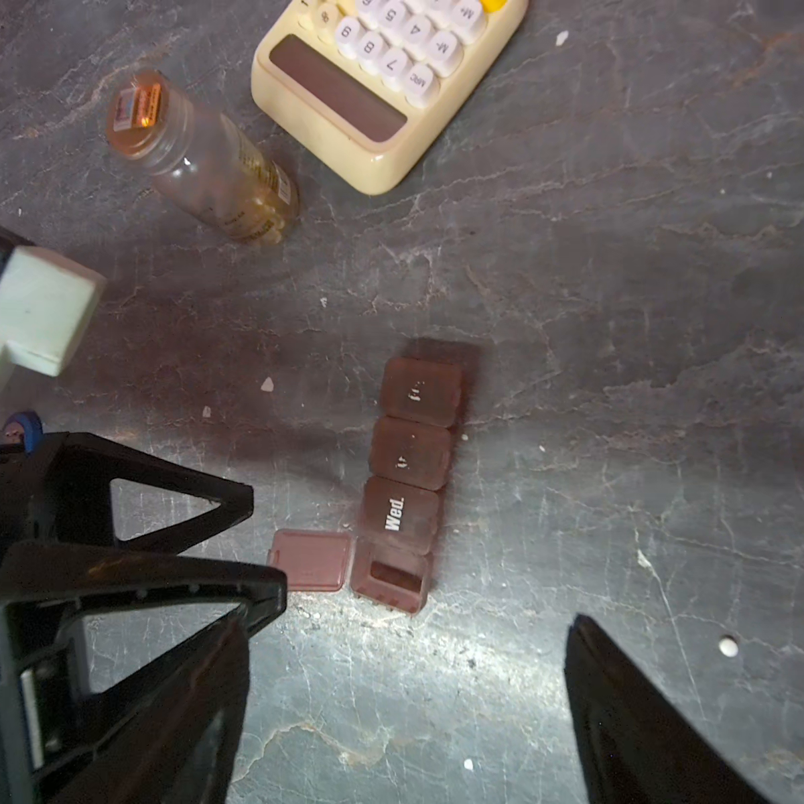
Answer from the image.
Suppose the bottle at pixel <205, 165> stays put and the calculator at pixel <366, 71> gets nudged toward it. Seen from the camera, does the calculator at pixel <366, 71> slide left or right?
Left.
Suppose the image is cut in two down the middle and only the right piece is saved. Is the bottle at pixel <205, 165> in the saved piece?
No.
